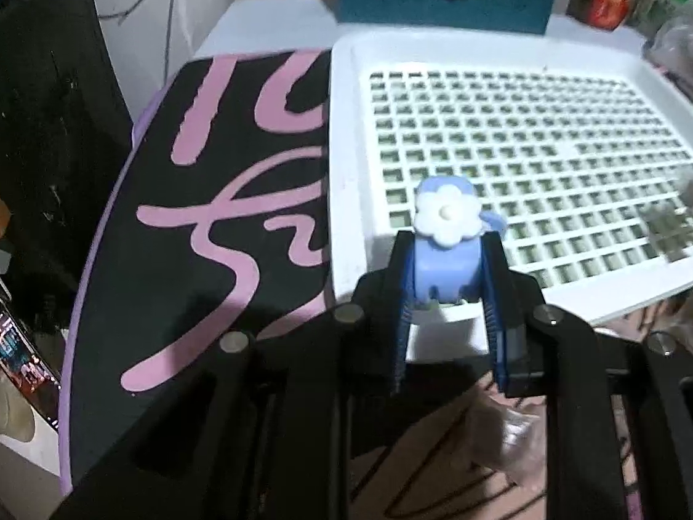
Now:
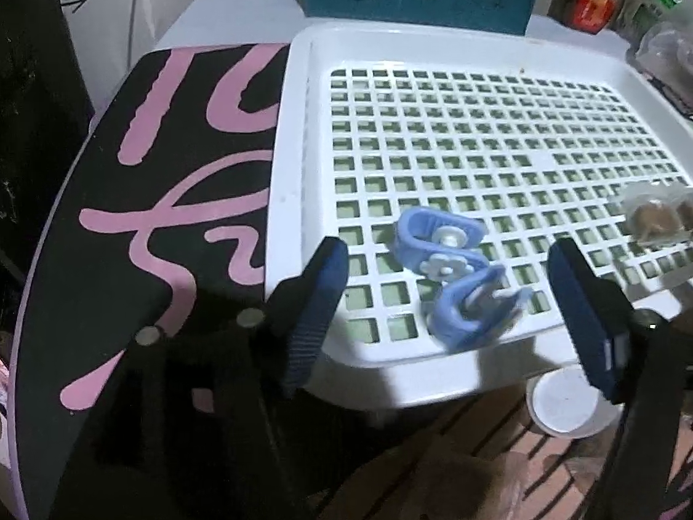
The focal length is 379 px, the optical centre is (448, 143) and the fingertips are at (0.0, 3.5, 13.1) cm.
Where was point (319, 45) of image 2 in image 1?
[358, 50]
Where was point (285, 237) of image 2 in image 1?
[346, 222]
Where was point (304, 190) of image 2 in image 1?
[360, 179]
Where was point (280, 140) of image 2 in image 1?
[333, 136]
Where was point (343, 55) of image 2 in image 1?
[380, 59]
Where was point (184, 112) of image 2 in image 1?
[233, 115]
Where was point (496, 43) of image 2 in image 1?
[519, 43]
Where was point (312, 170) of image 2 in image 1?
[364, 162]
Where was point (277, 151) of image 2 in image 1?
[332, 146]
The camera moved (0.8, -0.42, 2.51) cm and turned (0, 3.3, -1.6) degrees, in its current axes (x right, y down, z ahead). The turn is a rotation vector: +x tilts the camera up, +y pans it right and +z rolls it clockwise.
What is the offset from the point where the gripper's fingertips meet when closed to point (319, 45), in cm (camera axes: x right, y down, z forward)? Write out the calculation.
Match in image 1: (358, 50)
Lens distortion: too large to triangulate
Depth ≈ 26.1 cm
Right of the camera ≈ -9.5 cm
Down from the camera ≈ -7.3 cm
Offset = (right, down, depth) - fingertips = (-9.5, -7.3, 26.1) - (0.0, 3.5, 13.1) = (-9.5, -10.8, 13.0) cm
Would closing now pinch that exact spot? no
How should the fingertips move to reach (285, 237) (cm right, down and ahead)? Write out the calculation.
Match in image 1: (346, 222)
Lens distortion: too large to triangulate
Depth ≈ 13.4 cm
Right of the camera ≈ -6.3 cm
Down from the camera ≈ 3.6 cm
Offset = (right, down, depth) - fingertips = (-6.3, 3.6, 13.4) - (0.0, 3.5, 13.1) = (-6.3, 0.1, 0.3) cm
Would closing now pinch that exact spot? no
